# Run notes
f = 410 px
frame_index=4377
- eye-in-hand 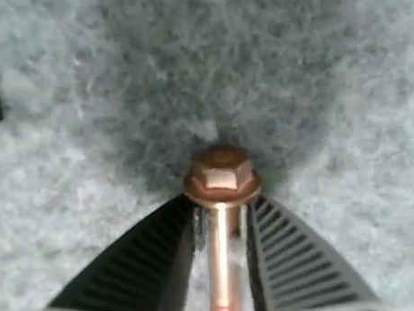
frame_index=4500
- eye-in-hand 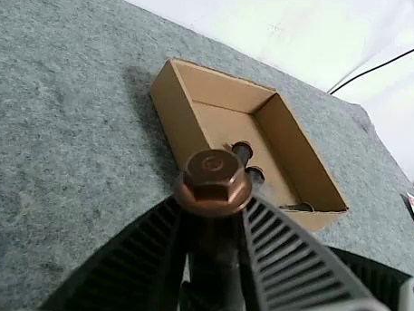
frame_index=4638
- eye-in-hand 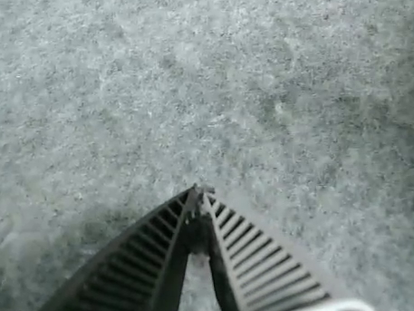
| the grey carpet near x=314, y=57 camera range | 0.20 m |
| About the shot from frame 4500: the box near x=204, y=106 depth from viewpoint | 0.41 m |
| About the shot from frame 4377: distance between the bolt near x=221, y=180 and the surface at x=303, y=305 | 0.04 m |
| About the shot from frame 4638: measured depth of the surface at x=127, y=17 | 0.23 m |
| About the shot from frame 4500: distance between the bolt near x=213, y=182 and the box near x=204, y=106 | 0.31 m |
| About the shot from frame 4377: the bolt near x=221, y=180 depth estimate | 0.11 m |
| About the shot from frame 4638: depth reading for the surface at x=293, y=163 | 0.18 m |
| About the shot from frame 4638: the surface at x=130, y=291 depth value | 0.09 m |
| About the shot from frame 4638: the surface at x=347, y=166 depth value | 0.17 m |
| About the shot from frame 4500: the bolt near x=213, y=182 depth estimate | 0.11 m |
